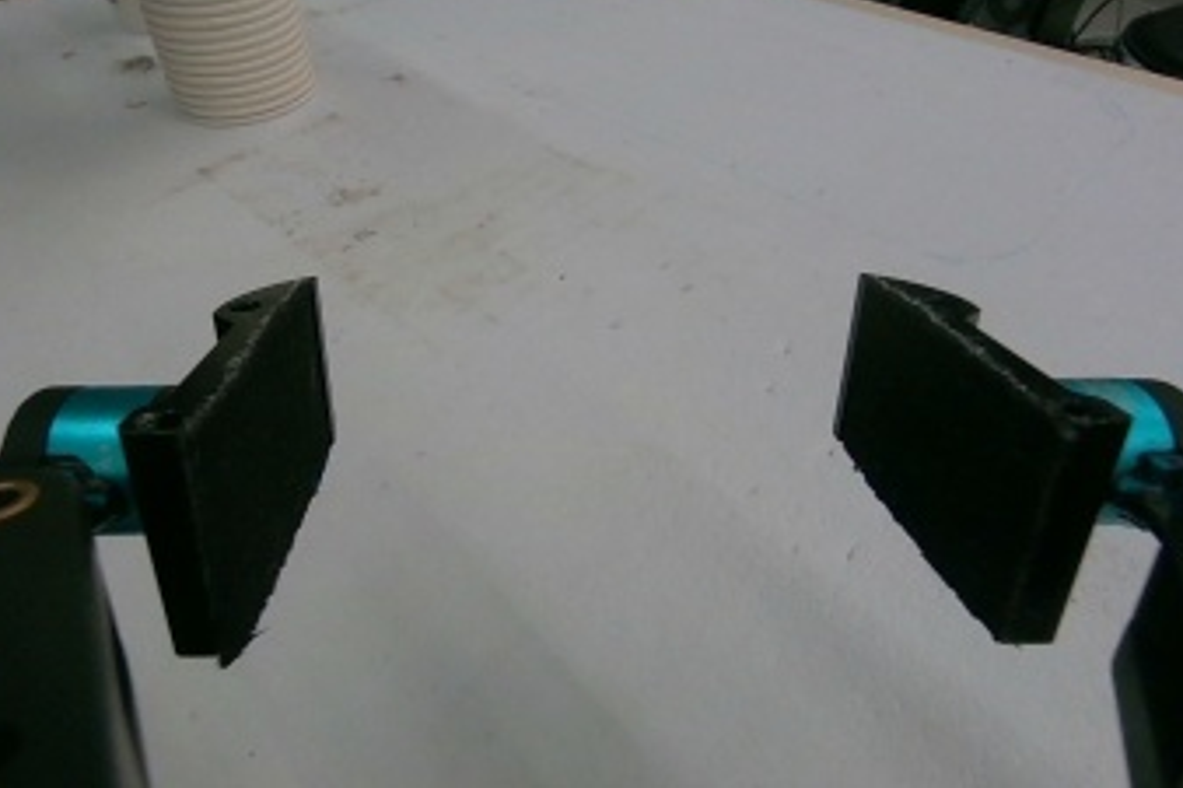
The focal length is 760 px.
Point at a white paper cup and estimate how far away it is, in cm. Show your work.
Position in the image: (222, 12)
Edge pixels: (154, 44), (300, 6)
Apparent span = √((300 − 154)² + (44 − 6)²) = 151 px
True span ≈ 7.1 cm
Distance from the camera = focal length × true span ÷ apparent span = 760 × 7.1 ÷ 151 = 35.7 cm
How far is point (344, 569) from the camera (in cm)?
19.5
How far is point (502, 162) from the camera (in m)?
0.34
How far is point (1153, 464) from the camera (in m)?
0.08
